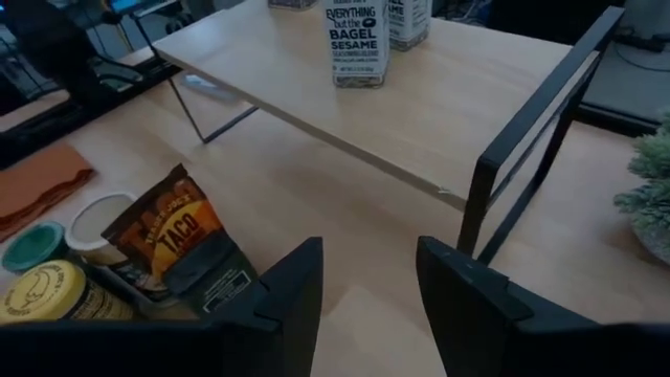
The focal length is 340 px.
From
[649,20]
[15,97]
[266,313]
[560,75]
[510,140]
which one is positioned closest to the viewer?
[266,313]

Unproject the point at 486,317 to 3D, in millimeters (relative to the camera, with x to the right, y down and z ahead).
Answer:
(28, 24, 64)

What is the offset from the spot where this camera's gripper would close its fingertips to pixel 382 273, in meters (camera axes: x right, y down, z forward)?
(0.033, 0.063, 0.221)

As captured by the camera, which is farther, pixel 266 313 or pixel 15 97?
pixel 15 97

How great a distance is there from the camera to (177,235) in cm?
29.2

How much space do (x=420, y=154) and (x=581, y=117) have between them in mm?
343

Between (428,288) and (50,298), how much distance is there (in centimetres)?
26.5

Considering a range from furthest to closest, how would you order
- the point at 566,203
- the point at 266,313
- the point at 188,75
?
the point at 188,75 → the point at 566,203 → the point at 266,313

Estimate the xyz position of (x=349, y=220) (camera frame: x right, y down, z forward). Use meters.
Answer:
(0.013, 0.034, 0.377)

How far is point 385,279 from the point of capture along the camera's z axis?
326mm

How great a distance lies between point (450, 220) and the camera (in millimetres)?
360

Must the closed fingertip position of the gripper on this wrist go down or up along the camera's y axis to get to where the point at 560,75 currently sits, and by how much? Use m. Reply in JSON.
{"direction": "up", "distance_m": 0.088}

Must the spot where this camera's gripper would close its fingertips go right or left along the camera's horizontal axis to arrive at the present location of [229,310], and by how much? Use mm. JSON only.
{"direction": "left", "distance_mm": 29}

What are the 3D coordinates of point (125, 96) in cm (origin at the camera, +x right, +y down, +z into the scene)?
(-38.9, -17.1, 61.6)

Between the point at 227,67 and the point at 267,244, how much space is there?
0.186 metres

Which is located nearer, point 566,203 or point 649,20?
point 566,203

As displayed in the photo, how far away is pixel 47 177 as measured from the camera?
47.7 centimetres

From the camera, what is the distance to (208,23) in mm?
413

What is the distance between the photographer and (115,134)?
0.550 m

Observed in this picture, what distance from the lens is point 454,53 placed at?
0.298 metres

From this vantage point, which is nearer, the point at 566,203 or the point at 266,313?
the point at 266,313

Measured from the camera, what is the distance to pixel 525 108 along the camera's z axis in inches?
7.37

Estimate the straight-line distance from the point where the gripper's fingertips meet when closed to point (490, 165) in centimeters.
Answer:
8.8

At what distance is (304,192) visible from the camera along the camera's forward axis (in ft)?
1.357

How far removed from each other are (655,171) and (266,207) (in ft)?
1.198

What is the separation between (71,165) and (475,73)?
54.8cm

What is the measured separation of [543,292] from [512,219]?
7.7 centimetres
